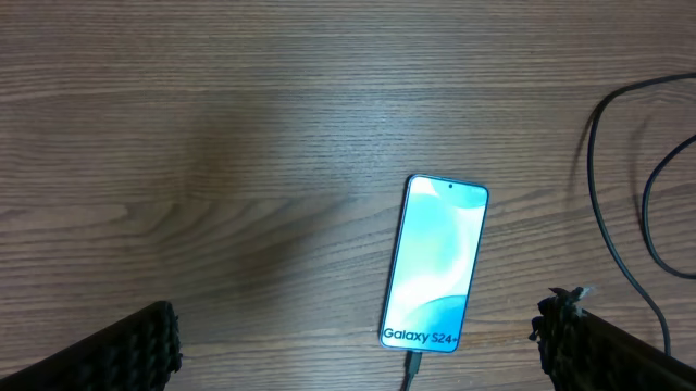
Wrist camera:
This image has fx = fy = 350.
1. Estimate the distance between the camera and the point at x=50, y=111. Roughly is fine. Don't use digits.
two hundred sixty-nine millimetres
2. Estimate the distance between the camera and the point at x=443, y=237. Roughly is fine. Don't use digits.
three hundred thirteen millimetres
3. Estimate the distance between the camera and the point at x=381, y=88. Roughly is fine. Don't use digits.
three hundred one millimetres
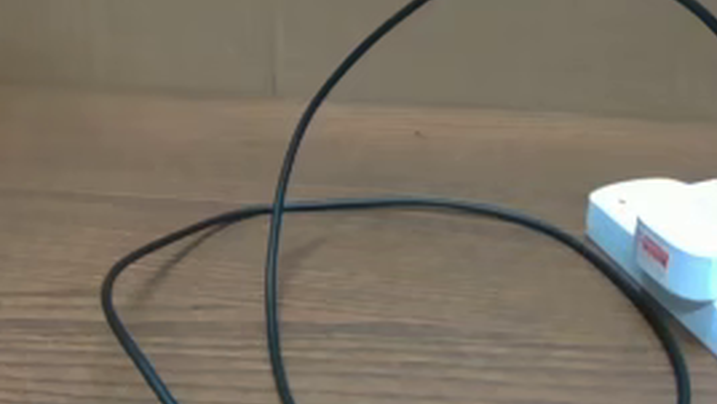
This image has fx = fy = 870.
4. Estimate the distance between the camera and the point at x=378, y=135. Roughly is fine. Don't use digits.
five hundred ninety millimetres
5. Estimate the distance between the camera and the point at x=172, y=319. Roughly is fine. Don't use digits.
four hundred sixteen millimetres
6. Estimate the distance between the camera and the point at x=111, y=33. Roughly is fine. Don't use digits.
six hundred fifty millimetres
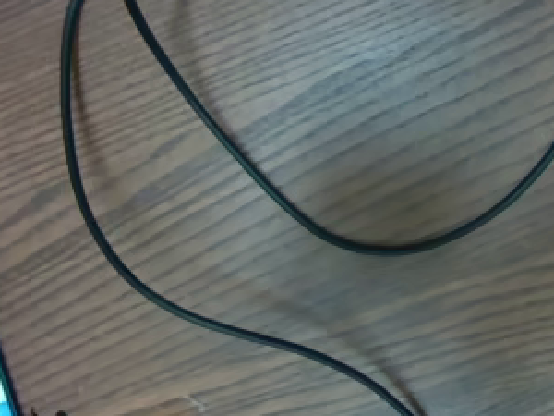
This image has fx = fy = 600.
7. Estimate the distance between the camera and the point at x=52, y=363. Roughly is fine. Don't use digits.
three hundred forty-six millimetres
8. Estimate the distance between the camera and the point at x=547, y=217. Roughly is fine. Don't use digits.
two hundred ninety millimetres
9. Estimate the distance between the camera and the point at x=120, y=69. Roughly is fine. Don't use digits.
three hundred twenty-two millimetres
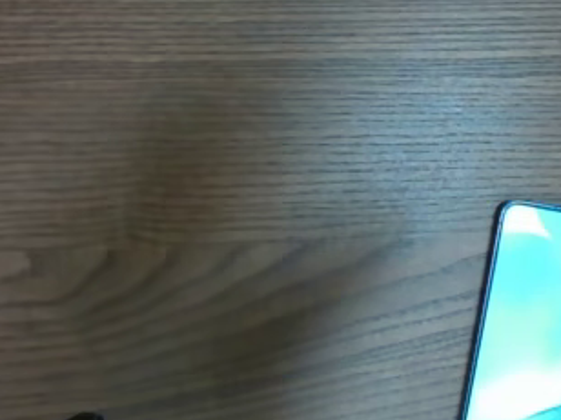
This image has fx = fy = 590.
10. Estimate the distance between the camera and the point at x=319, y=2. Roughly is fine. Don't use digits.
two hundred ninety-six millimetres
11. Estimate the distance between the camera and the point at x=59, y=110. Roughly is fine. Don't use digits.
three hundred eight millimetres
12. Estimate the distance between the camera and the point at x=224, y=30. Roughly is fine. Don't use digits.
three hundred millimetres
